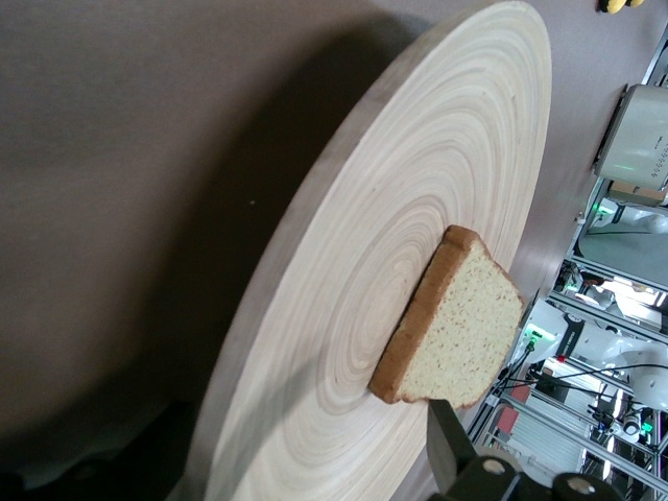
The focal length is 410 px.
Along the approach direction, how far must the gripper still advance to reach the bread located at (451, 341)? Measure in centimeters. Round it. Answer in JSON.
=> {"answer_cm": 10}
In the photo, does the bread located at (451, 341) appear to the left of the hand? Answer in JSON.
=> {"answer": false}
